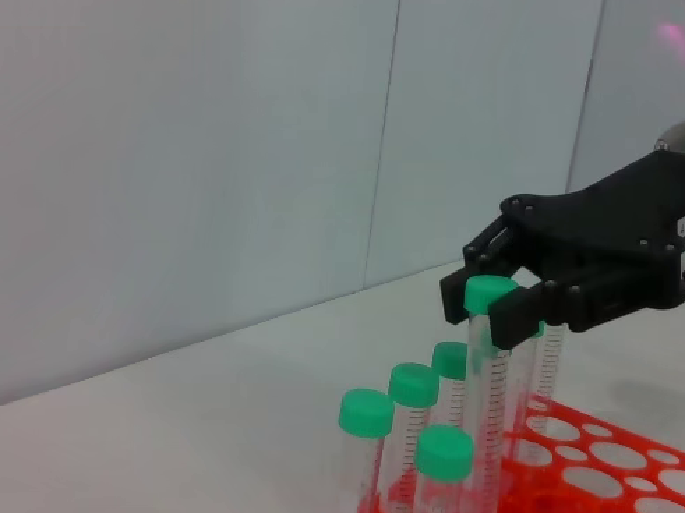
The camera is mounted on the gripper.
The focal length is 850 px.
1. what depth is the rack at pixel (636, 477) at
around 42.8 cm
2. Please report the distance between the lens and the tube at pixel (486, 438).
around 35.1 cm
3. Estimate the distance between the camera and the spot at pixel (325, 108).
around 67.7 cm
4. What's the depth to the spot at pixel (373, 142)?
around 73.6 cm
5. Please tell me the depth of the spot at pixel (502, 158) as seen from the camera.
around 90.8 cm
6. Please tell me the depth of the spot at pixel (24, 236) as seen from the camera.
around 51.4 cm
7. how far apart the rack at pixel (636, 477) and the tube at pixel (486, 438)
around 12.2 cm
